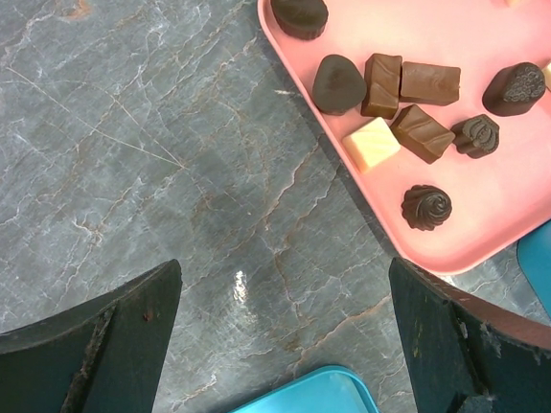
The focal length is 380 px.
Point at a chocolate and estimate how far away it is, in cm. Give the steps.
Position in the image: (515, 90)
Opposite edges: (497, 74), (532, 106)
Span in pixels = sqrt((532 - 497)^2 + (106 - 74)^2) = 47 px
Physical span: about 2.9 cm
Depth = focal length * physical span / span in pixels = 380 * 2.9 / 47 = 23.4 cm
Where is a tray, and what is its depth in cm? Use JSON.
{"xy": [504, 194], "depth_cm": 24.0}
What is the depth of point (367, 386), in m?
0.239
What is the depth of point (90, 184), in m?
0.235
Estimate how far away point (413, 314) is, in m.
0.122
